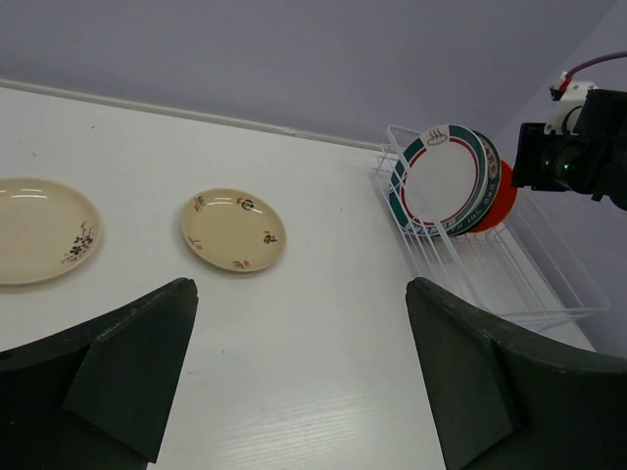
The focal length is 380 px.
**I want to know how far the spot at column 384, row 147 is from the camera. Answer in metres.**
0.859 metres

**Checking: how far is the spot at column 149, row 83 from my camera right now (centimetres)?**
65.9 centimetres

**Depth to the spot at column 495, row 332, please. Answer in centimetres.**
8.9 centimetres

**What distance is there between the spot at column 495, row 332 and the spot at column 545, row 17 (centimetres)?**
90.5 centimetres

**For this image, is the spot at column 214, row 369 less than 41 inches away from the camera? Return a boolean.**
True

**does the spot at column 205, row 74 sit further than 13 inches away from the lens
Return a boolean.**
True

